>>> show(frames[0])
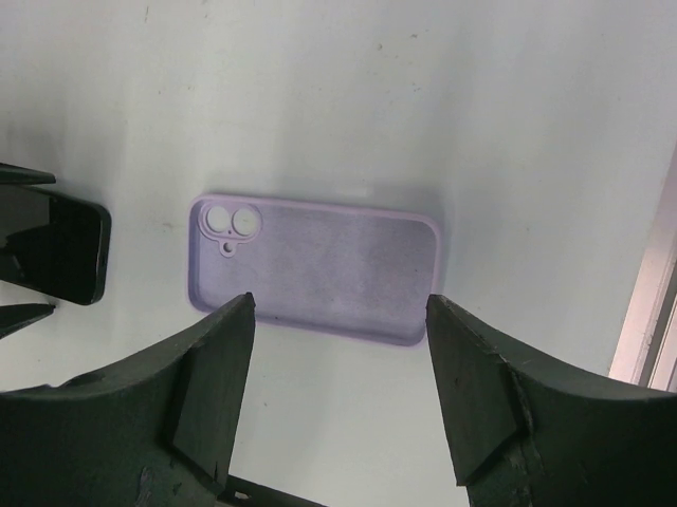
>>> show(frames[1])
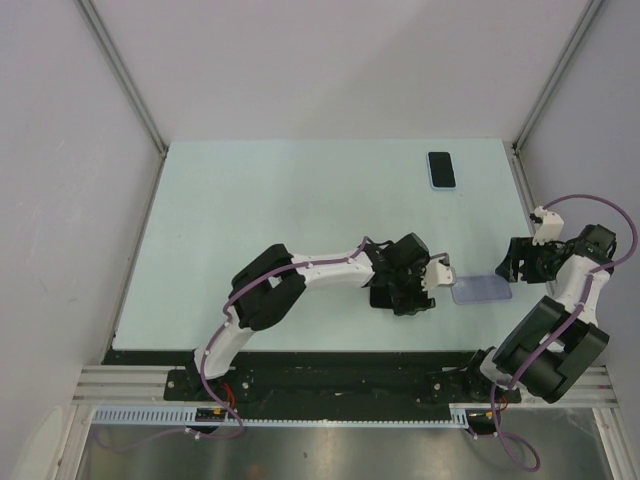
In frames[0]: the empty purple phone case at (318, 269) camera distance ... 24.3 cm
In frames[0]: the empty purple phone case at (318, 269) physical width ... 7.5 cm
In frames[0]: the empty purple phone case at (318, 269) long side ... 15.2 cm
